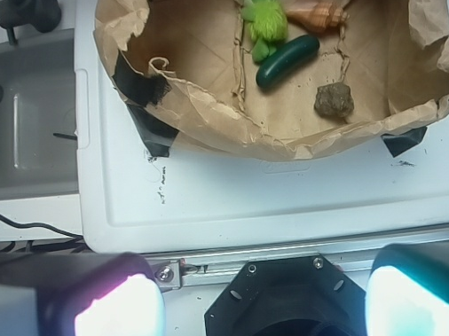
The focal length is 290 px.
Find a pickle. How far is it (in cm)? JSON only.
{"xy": [286, 60], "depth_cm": 27.3}
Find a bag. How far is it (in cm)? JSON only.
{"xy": [205, 115], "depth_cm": 16.1}
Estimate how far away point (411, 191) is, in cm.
27.6
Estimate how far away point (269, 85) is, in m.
0.28
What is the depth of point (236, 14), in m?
0.29
